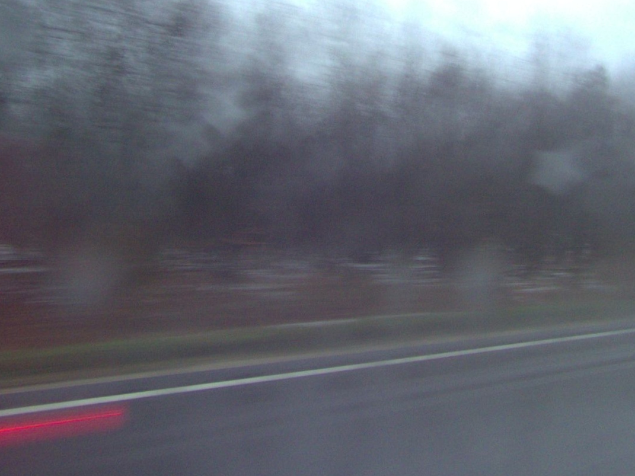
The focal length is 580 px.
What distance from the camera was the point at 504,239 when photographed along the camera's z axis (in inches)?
762

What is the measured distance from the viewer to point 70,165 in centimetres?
214

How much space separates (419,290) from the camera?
13.7 metres

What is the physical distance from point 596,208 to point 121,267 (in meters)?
18.6

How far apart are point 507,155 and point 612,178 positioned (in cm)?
318

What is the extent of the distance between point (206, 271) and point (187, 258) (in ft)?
0.29

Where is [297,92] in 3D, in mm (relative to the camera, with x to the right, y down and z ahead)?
(-525, -3644, 15049)

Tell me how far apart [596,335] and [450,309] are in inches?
81.0

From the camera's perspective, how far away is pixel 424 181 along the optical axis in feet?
58.3

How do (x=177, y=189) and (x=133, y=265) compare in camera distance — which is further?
(x=177, y=189)

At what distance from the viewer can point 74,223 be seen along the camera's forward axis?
2.07 m

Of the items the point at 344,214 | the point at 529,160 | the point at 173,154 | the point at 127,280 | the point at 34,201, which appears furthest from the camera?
the point at 529,160

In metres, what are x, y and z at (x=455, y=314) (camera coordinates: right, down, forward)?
(2.04, 1.09, 8.69)

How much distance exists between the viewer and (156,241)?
7.27ft

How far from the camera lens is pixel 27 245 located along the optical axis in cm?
199

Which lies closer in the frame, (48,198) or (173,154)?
(48,198)

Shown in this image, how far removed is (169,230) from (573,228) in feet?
57.8

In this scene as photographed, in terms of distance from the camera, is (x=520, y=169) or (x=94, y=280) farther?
(x=520, y=169)

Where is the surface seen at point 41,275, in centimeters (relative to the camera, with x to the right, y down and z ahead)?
(-93, 12, 198)

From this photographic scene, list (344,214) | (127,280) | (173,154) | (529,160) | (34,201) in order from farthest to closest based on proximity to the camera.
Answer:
1. (529,160)
2. (344,214)
3. (173,154)
4. (127,280)
5. (34,201)

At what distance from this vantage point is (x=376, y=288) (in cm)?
1356

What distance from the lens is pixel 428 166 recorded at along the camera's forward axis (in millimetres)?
17287

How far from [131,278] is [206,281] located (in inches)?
10.4
